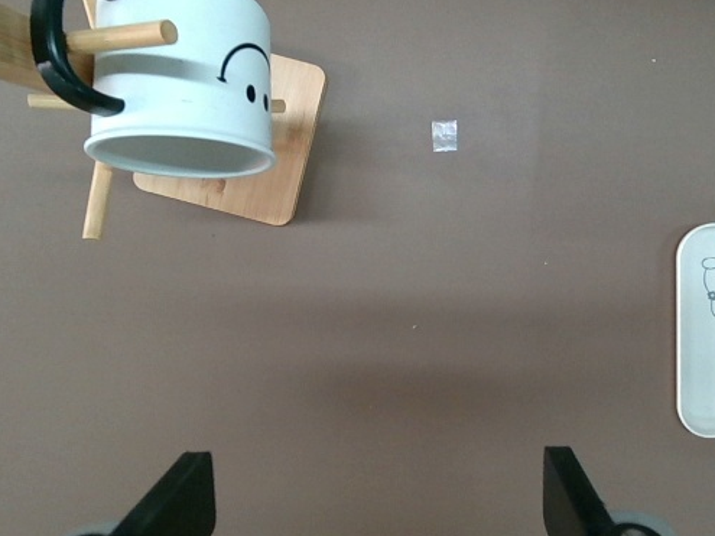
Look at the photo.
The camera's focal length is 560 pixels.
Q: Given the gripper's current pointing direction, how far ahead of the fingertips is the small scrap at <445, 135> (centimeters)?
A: 40.1 centimeters
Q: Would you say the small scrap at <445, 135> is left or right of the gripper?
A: right
